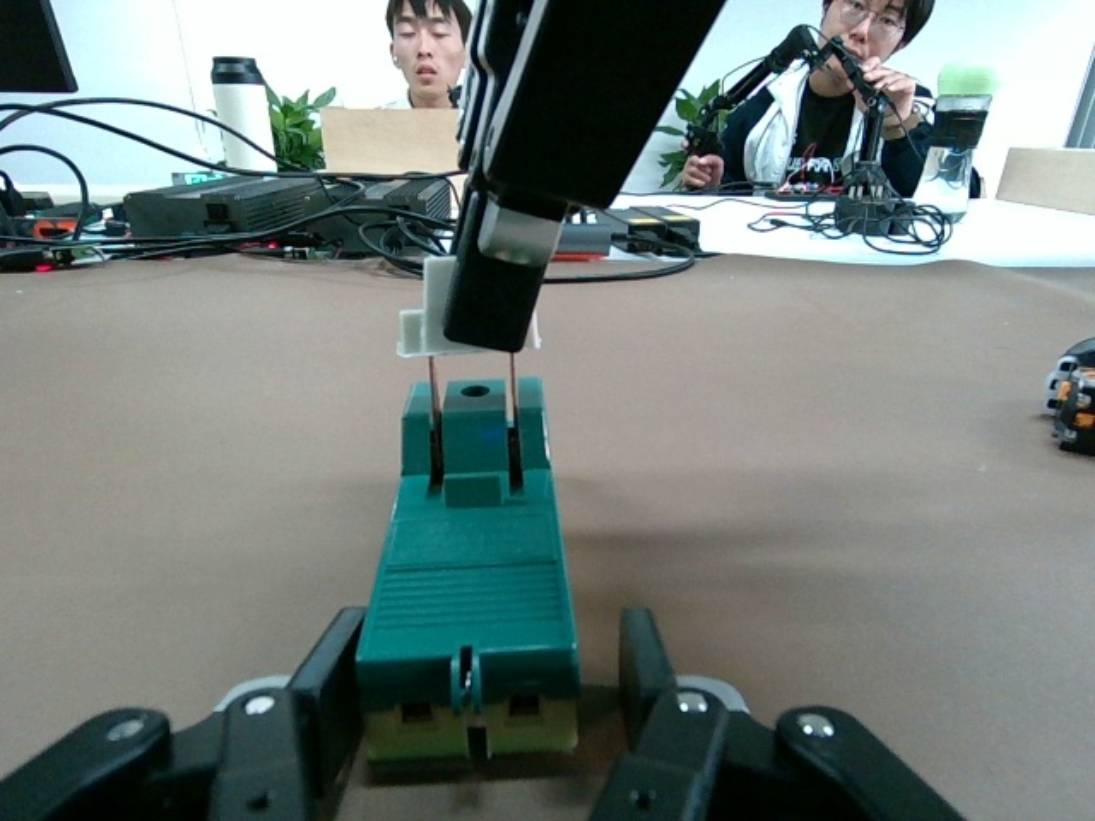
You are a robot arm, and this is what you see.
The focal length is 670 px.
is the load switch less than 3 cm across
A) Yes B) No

B) No

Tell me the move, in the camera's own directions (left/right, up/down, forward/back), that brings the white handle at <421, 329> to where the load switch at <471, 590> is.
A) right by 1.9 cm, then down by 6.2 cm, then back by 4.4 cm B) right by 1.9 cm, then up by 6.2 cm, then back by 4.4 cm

A) right by 1.9 cm, then down by 6.2 cm, then back by 4.4 cm

